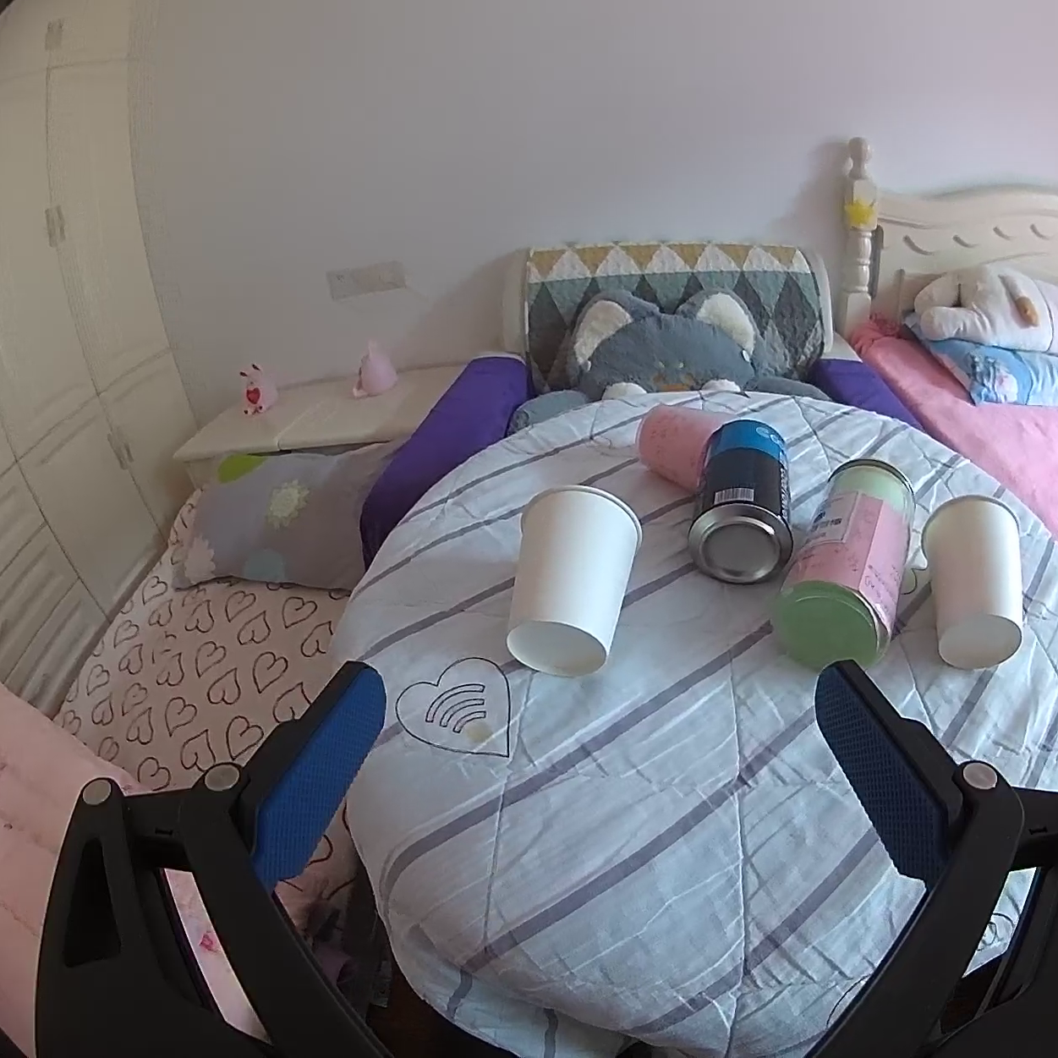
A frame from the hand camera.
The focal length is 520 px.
**How about the white paper cup at pixel (582, 536), does it exceed 10cm across?**
No

**In terms of distance to the camera, which is greater: the pink canister at pixel (671, 441) or the white paper cup at pixel (582, 536)?**
pink canister

**Figure out the length of the white paper cup at pixel (582, 536). [centimeters]**
10.4

**From where this photo was taken, how far away is the striped cloth at pixel (643, 849) in centimeters?**
19.0

